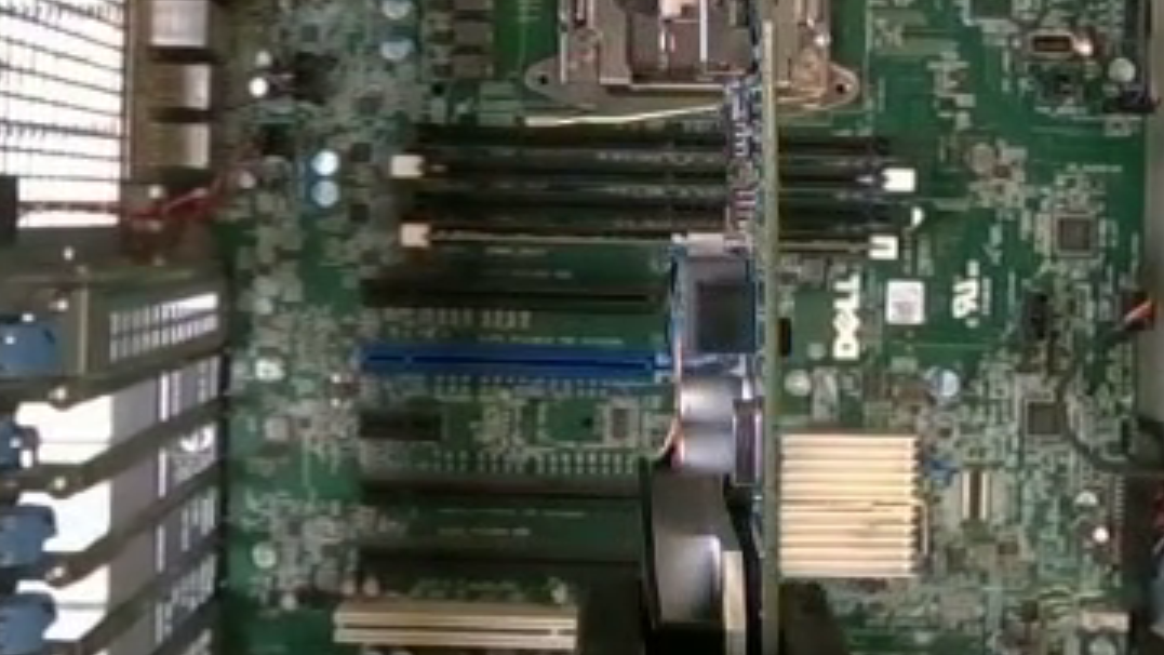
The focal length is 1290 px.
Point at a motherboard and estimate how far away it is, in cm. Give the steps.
Position in the image: (543, 76)
Edge pixels: (218, 218), (1141, 180)
Span in pixels = √((1141 − 218)² + (218 − 180)²) = 924 px
Actual span ≈ 28.8 cm
Depth = focal length × actual span / span in pixels = 1290 × 28.8 / 924 = 40.2 cm
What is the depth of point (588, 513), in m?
0.397
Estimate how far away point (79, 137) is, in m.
0.327
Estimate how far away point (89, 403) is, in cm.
29.8
